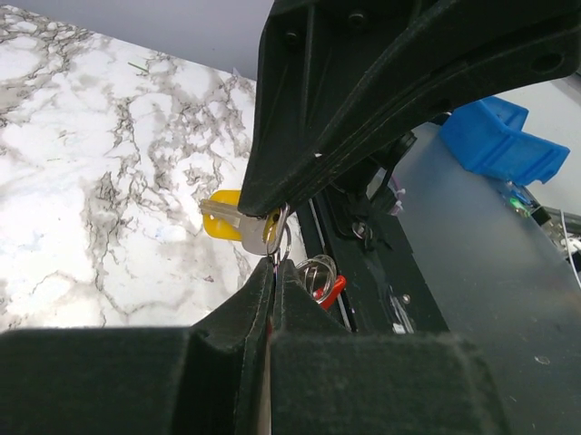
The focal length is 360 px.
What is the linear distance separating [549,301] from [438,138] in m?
0.407

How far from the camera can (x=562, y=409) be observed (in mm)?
391

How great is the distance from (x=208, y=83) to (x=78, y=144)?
248 mm

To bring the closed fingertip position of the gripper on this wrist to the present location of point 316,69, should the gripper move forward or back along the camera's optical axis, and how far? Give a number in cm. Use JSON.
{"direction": "back", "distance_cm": 2.0}

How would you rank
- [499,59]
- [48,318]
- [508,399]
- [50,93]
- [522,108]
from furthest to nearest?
[522,108] > [50,93] > [508,399] > [48,318] > [499,59]

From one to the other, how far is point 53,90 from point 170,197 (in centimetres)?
19.7

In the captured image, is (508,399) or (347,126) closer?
(347,126)

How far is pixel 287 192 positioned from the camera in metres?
0.133

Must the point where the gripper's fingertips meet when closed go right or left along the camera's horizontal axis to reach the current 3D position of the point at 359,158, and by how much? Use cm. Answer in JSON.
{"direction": "right", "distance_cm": 3.1}

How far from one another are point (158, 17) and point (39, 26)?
0.165 m

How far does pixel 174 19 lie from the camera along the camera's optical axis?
0.564 m

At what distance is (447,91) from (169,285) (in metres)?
0.261

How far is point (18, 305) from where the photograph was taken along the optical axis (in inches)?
9.68

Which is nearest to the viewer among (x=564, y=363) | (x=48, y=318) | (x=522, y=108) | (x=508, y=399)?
(x=48, y=318)

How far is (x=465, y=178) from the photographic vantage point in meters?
0.700

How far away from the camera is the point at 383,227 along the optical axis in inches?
18.89

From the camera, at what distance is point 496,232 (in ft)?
1.984

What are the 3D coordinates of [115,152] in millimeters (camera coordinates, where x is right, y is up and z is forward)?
(-190, 74, 378)

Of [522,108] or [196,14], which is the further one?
[522,108]

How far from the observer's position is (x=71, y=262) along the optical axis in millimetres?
281

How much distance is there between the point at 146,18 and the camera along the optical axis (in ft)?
1.820

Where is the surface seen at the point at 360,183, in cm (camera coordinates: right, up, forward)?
(8.9, 5.0, 46.6)

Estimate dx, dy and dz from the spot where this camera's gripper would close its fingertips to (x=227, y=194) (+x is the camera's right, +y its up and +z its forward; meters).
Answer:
(-0.023, 0.031, 0.009)

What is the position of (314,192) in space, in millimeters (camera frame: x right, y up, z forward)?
(8, 11, 138)

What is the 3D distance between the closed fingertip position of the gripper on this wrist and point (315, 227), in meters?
0.288

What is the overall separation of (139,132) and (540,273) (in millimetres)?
634

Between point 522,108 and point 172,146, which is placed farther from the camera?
point 522,108
